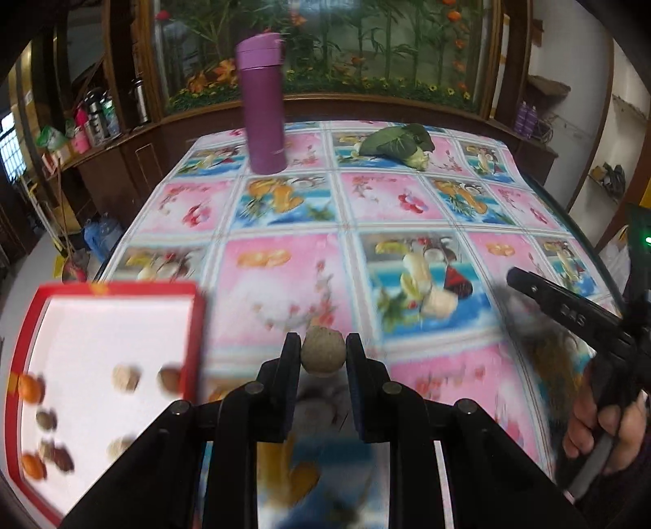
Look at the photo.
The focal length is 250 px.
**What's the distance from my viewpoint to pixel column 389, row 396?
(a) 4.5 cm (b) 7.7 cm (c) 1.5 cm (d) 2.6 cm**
(b)

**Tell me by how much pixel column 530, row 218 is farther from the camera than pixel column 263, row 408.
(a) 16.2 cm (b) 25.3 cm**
(b)

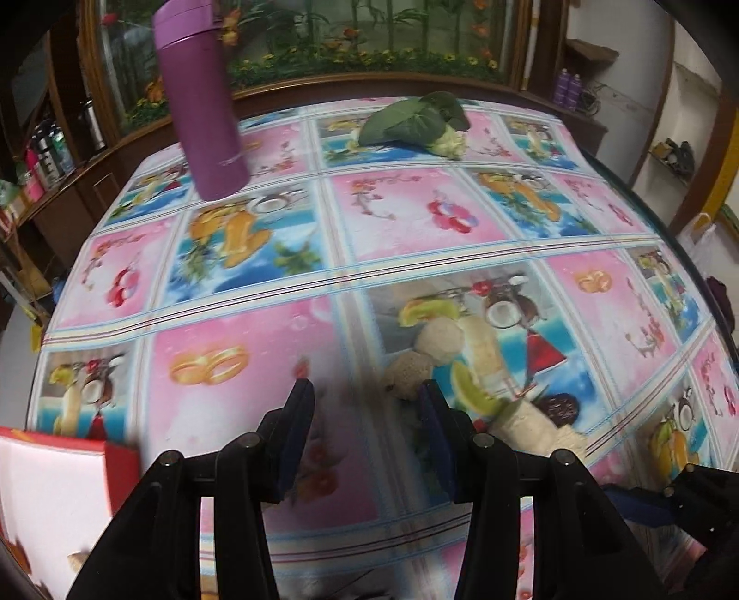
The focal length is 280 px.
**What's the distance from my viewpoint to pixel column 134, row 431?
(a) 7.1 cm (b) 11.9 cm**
(b)

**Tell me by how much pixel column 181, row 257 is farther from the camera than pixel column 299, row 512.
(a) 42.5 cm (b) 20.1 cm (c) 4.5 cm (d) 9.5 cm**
(d)

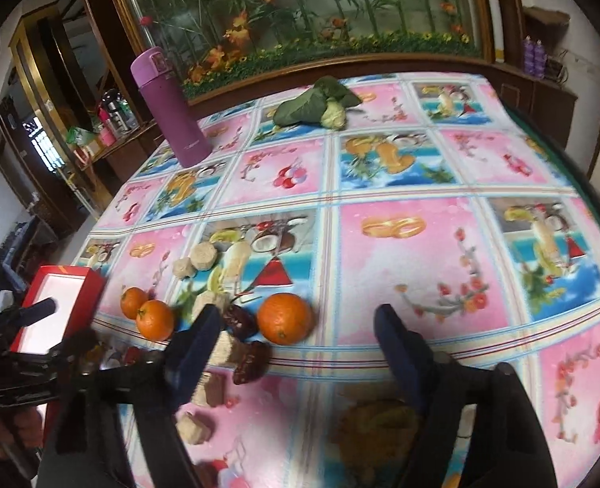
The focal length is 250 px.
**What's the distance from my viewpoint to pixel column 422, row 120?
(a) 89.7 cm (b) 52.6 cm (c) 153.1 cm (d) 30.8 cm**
(d)

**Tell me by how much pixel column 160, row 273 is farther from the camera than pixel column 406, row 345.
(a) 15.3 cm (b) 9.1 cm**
(a)

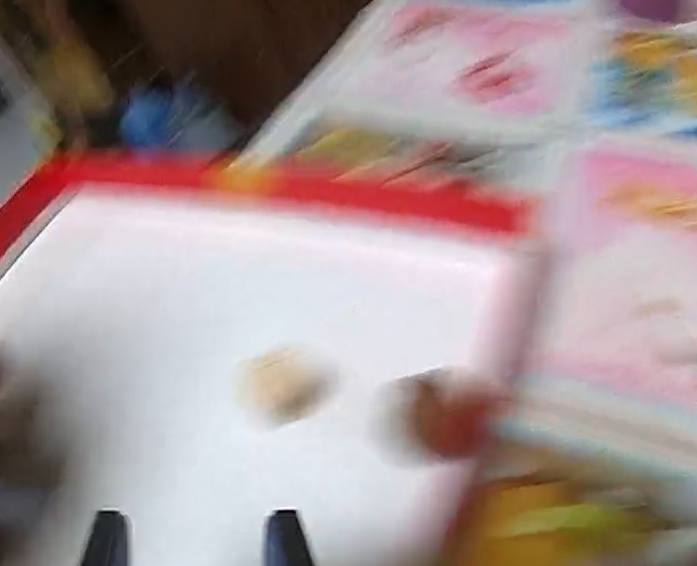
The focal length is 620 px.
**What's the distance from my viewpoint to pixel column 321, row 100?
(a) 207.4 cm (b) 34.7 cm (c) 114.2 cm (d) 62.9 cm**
(b)

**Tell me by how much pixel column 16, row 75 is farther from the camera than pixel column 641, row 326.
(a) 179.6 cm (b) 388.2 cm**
(a)

